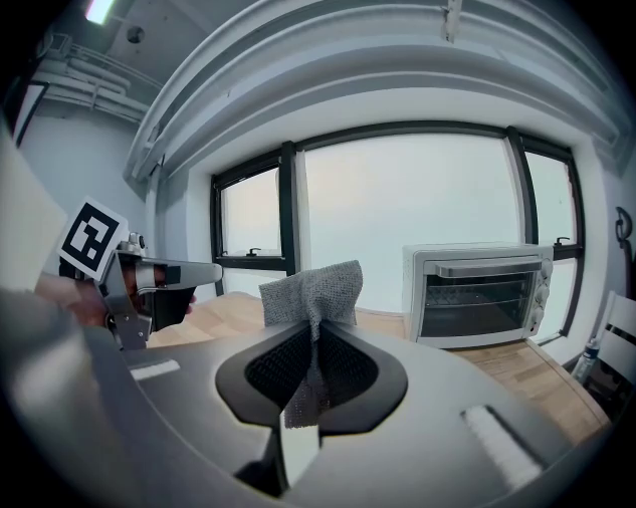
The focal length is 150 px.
(1) Measure the straight-line distance from the spot at pixel [261, 188] to the spot at pixel [308, 343]. (Unit: centimetres) Answer in a sentence.
Solution: A string stretched from the spot at pixel [261, 188] to the spot at pixel [308, 343] would measure 130.2 centimetres.
(2) Need the farther of the spot at pixel [308, 343] and the spot at pixel [242, 171] from the camera. Answer in a sentence.
Solution: Comparing how far the spot at pixel [308, 343] and the spot at pixel [242, 171] are from the camera, the farther is the spot at pixel [242, 171].
(3) Find the depth of the spot at pixel [261, 188]. (Unit: centimetres) Answer in a sentence.
Solution: The spot at pixel [261, 188] appears at a camera distance of 115.2 centimetres.
(4) From the camera's viewpoint, is the spot at pixel [212, 233] closer in than the spot at pixel [454, 262]? (yes/no)
Solution: No
(5) So is the spot at pixel [289, 229] further from the camera than 200 centimetres, would you say? (yes/no)
Solution: No
